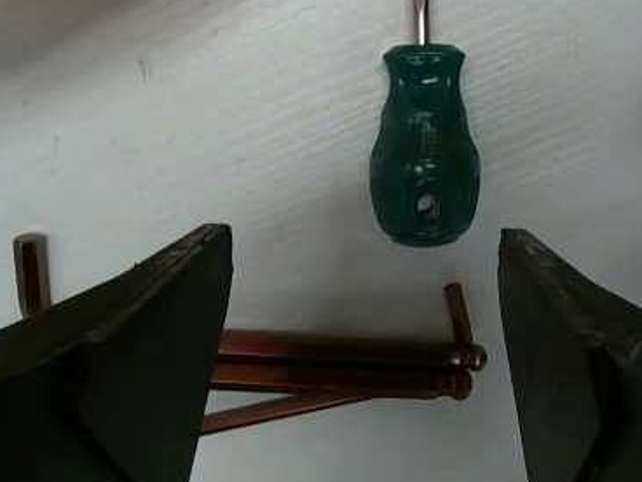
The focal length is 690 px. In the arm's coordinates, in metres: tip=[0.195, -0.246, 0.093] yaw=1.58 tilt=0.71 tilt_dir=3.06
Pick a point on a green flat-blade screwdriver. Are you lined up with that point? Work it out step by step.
Green flat-blade screwdriver: pixel (426, 152)
Where the gripper would land if lowered straight down: (353, 172)
Error right in the image ≈ 0.021 m
Error up in the image ≈ 0.011 m
Image right, in the arm's axes = (cos(yaw), sin(yaw)) = (cos(1.58), sin(1.58)) = (-0.009, 1.000)
Image up, in the arm's axes = (-sin(yaw), cos(yaw)) = (-1.000, -0.009)
Move = error right × image right + error up × image up = 0.021 × (-0.009, 1.000) + 0.011 × (-1.000, -0.009) = (-0.011, 0.021) m
Goal = tip + move = (0.195, -0.246) + (-0.011, 0.021) = (0.184, -0.225) m
Length of the move = √((-0.011)² + 0.021²) = 0.024 m
Lined up (within 0.02 m)? 0.024 ≥ 0.02, so no
